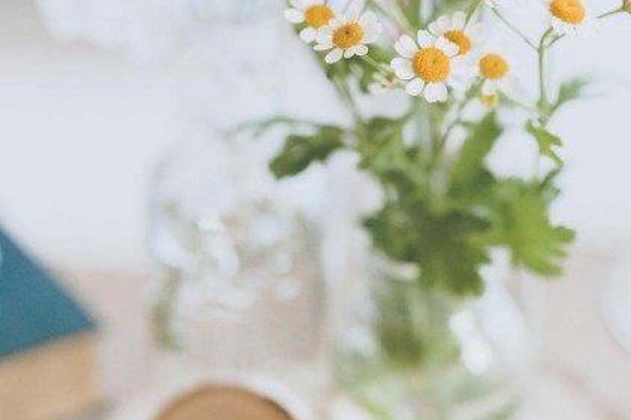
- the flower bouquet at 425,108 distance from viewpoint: 595 millimeters.
